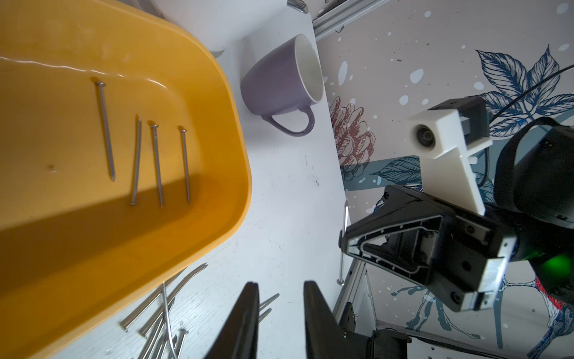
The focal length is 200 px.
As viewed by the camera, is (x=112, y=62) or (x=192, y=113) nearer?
(x=112, y=62)

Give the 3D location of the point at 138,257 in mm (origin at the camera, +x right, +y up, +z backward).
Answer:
(-108, -57, -150)

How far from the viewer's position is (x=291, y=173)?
0.397 m

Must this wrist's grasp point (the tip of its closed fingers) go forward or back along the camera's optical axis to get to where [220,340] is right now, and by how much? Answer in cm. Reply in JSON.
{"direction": "back", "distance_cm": 3.3}

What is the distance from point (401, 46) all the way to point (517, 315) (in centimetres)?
76.3

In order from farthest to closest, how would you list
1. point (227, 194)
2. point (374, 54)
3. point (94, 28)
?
point (374, 54) → point (227, 194) → point (94, 28)

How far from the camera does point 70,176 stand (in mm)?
142

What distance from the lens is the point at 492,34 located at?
0.458 metres

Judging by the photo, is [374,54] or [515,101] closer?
[515,101]

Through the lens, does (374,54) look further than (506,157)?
Yes

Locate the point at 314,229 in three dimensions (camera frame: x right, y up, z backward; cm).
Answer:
(6.8, -11.2, -44.8)

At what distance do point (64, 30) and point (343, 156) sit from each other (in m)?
0.672

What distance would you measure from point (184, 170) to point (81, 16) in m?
0.127

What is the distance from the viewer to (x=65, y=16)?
11.6cm

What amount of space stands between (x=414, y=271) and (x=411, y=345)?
39.0 cm

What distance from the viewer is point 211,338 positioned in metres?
0.218

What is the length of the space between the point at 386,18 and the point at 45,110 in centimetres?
71.2

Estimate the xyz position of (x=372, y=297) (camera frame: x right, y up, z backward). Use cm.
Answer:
(34.0, -43.5, -76.7)

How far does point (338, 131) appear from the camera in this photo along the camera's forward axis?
2.265ft

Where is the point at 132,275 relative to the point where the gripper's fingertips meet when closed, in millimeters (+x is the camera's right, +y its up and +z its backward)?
(-96, -9, -32)

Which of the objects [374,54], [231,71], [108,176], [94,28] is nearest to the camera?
[94,28]

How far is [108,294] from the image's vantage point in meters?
0.113

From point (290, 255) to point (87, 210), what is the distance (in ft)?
0.934

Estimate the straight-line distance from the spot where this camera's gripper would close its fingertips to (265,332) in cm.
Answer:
24.9

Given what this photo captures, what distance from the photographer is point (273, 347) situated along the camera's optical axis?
0.295 meters

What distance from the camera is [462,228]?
0.504ft

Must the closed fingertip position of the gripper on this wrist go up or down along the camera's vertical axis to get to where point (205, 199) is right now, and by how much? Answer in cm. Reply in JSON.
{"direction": "up", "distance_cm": 2.6}
